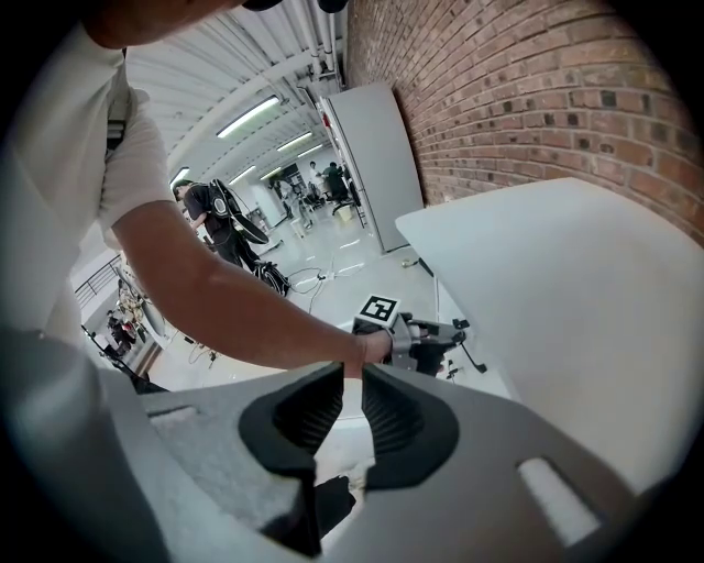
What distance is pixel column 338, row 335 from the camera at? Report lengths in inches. 8.9
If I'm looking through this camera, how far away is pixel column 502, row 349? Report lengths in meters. 0.087
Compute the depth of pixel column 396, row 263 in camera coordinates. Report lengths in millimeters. 1528
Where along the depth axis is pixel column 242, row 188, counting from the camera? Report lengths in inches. 175.4
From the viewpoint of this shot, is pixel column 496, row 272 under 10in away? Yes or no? Yes
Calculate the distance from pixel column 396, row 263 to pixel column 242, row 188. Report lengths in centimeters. 574.1
